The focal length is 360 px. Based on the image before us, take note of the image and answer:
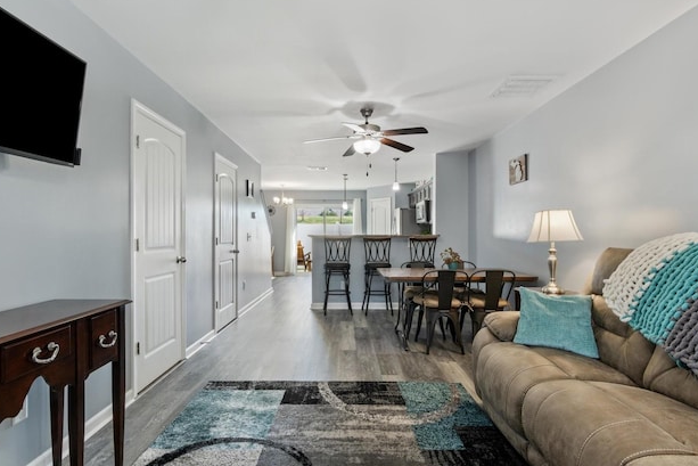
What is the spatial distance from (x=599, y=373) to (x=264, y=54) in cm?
284

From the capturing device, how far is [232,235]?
4797mm

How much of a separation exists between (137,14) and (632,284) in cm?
316

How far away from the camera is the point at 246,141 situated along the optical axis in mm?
4990

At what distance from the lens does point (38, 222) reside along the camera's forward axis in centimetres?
177

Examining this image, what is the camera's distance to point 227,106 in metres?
3.62

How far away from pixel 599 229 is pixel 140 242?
354 centimetres

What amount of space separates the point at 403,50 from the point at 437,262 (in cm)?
376

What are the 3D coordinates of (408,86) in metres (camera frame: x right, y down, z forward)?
(0.51, -1.28, 3.14)

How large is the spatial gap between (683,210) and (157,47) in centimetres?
354

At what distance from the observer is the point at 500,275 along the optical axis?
3.35 metres

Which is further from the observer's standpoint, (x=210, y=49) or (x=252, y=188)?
(x=252, y=188)

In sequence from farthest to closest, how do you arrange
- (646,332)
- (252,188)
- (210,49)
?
(252,188) > (210,49) > (646,332)

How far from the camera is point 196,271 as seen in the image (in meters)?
3.61

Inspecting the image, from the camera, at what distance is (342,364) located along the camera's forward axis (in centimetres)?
318

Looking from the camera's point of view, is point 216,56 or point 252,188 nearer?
point 216,56

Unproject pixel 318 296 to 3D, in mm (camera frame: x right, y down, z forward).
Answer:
(-490, 1015, 5706)

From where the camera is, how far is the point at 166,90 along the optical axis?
10.0 ft

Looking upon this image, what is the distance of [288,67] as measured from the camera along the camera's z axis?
277 centimetres

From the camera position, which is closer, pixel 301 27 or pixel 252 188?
pixel 301 27

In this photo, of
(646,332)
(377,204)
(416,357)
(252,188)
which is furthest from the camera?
(377,204)

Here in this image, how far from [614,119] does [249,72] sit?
2800mm

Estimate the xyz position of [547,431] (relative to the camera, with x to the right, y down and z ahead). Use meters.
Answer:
(0.81, 0.81, 1.46)
